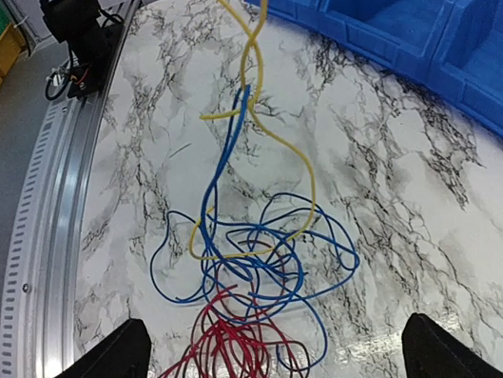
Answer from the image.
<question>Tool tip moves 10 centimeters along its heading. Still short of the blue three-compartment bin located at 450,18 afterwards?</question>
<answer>Yes.</answer>
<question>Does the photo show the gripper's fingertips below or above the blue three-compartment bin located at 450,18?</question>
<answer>Below.</answer>
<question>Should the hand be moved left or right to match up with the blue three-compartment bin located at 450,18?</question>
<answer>Right.</answer>
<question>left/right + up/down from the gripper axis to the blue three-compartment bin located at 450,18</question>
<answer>Right: 17.0 centimeters, up: 10.8 centimeters.</answer>
